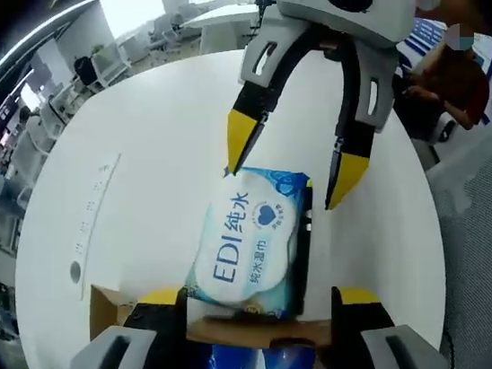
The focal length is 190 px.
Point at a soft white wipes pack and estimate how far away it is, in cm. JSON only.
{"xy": [246, 254], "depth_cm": 14.3}
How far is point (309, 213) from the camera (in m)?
0.219
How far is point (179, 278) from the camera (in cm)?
20.1
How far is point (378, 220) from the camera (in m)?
0.209
